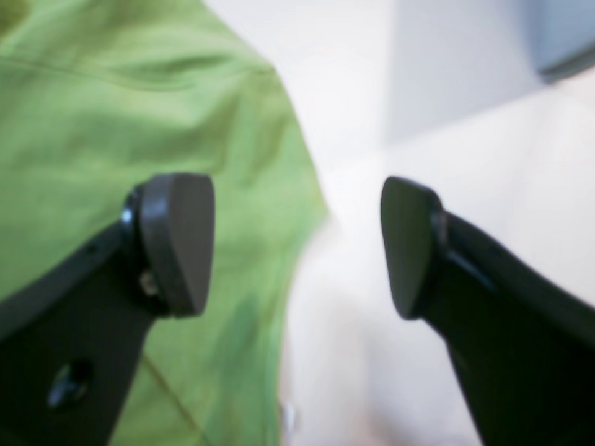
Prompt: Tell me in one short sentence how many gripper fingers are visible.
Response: There are two gripper fingers.

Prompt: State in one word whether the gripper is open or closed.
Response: Open

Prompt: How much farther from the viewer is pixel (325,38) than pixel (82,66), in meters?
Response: 0.041

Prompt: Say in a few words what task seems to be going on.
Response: Handling a green cloth

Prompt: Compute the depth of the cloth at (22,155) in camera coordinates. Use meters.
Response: 0.164

